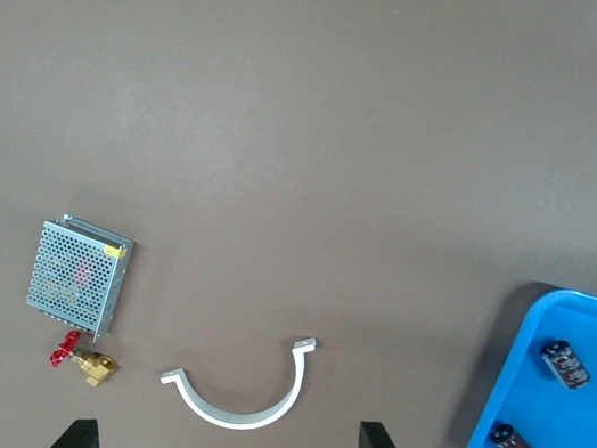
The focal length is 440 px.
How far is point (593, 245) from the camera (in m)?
0.470
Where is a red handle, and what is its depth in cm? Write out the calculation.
Location: (59, 356)
Opposite edges: (53, 363), (77, 331)
Size in the image = sqrt((77 - 53)^2 + (363 - 331)^2) = 40 px
True size ≈ 4.9 cm
Depth = focal length * true size / size in the image = 440 * 4.9 / 40 = 53.9 cm
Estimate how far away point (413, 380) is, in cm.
52.9
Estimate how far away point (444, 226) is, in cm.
48.9
